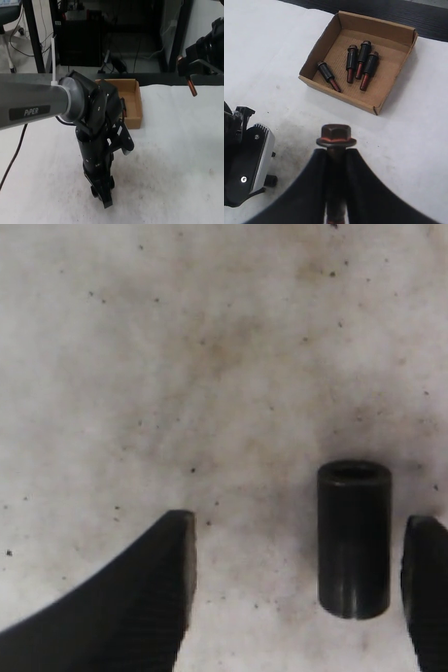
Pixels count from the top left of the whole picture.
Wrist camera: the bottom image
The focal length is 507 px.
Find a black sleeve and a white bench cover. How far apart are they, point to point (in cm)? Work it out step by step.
Black sleeve: at (353, 538), depth: about 11.9 cm
White bench cover: at (115, 331), depth: about 12.3 cm
Gap in the image plane: about 7.5 cm
Depth gap = 12.3 - 11.9 = 0.4 cm
Straight-line distance = sqrt(gap in the image plane^2 + depth gap^2) = sqrt(7.5^2 + 0.4^2) = 7.5 cm
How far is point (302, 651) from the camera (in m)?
0.141
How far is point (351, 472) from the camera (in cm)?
12.5
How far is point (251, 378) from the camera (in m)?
0.126
